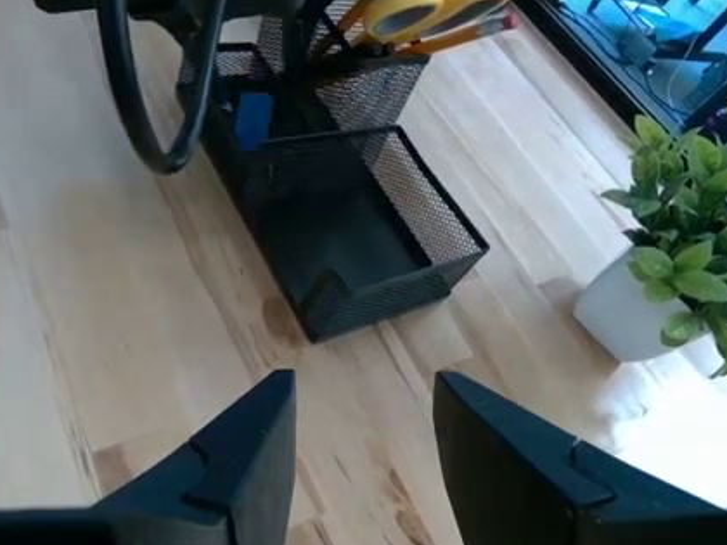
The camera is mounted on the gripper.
Query: To slide the blue eraser away from the centre of the photo, which side of it should I push, right or left?
Result: Right.
Query: Which half of the photo would a careless crop have to discard to lose the blue eraser, right or left?
Result: Left.
